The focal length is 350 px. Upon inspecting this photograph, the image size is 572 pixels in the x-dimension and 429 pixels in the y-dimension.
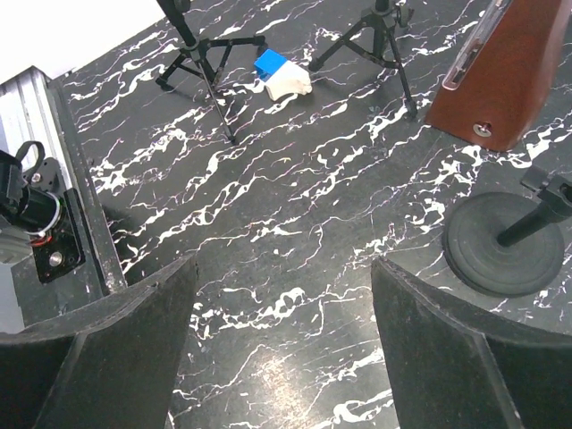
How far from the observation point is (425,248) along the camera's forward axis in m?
0.40

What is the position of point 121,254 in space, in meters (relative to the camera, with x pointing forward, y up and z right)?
(0.478, -0.050, -0.227)

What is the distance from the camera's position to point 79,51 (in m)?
0.63

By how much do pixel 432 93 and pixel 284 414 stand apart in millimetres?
427

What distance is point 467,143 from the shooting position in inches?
16.65

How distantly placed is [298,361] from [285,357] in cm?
1.5

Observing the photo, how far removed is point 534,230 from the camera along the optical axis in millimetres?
302

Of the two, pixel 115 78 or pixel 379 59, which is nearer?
pixel 379 59

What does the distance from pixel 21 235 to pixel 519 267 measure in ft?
2.17

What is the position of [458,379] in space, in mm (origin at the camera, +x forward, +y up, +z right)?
(74, -34, 37)

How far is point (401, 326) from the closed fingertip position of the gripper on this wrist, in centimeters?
5.7

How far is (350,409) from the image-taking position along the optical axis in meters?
0.36

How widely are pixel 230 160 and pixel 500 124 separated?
329mm

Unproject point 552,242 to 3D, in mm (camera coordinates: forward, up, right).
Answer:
(359, -25, 276)

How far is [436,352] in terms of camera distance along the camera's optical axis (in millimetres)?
84

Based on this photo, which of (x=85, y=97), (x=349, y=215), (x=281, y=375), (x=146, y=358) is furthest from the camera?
(x=85, y=97)

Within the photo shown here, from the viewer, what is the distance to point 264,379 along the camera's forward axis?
0.39m

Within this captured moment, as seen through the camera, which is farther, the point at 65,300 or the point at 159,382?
the point at 65,300

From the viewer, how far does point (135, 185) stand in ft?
1.67

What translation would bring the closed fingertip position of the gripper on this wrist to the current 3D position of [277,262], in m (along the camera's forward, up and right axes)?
(0.278, -0.034, -0.009)

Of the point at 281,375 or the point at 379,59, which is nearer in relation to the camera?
the point at 281,375

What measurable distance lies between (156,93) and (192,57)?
13.3cm

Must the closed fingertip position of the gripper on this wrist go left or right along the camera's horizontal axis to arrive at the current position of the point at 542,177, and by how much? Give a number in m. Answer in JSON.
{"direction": "right", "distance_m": 0.188}

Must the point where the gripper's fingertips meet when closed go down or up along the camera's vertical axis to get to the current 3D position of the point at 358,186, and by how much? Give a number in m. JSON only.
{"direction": "up", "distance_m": 0.059}

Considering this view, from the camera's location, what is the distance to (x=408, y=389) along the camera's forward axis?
10.3 cm

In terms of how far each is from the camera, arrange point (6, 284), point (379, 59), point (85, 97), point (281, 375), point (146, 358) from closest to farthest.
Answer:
point (146, 358)
point (281, 375)
point (379, 59)
point (6, 284)
point (85, 97)

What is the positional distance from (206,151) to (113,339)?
1.467 feet
